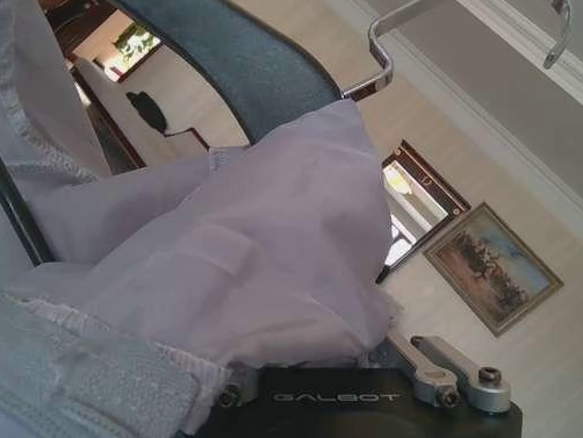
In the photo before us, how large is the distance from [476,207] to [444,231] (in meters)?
0.313

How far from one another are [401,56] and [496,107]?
3.061ft

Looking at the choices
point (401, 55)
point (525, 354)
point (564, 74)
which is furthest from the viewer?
point (401, 55)

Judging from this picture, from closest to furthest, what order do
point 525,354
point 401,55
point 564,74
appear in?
point 564,74 < point 525,354 < point 401,55

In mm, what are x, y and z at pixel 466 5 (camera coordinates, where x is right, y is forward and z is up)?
(1061, 2733, 1297)

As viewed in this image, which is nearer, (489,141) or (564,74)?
(564,74)

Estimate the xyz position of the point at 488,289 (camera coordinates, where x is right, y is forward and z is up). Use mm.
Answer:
(1468, 3345, -530)

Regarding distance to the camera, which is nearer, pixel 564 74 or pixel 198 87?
pixel 564 74

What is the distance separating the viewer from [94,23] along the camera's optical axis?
190.15 inches

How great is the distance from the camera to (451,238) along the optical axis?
347.6 cm

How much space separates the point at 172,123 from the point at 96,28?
1646 millimetres

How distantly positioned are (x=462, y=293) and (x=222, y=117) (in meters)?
2.540

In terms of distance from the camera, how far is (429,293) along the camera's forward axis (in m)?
3.455

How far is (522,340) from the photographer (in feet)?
10.605

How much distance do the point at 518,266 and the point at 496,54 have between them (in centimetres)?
152.7

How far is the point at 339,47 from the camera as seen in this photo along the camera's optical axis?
4.034 metres

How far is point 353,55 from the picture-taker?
13.072 feet

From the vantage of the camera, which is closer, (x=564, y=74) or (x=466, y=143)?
(x=564, y=74)

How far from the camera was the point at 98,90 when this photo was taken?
362.0 cm

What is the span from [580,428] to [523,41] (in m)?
2.588

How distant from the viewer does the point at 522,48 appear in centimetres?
261.0

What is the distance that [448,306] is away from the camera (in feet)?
11.158

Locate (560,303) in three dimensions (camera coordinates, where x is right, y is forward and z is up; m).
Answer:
(1.943, 3.220, -0.614)
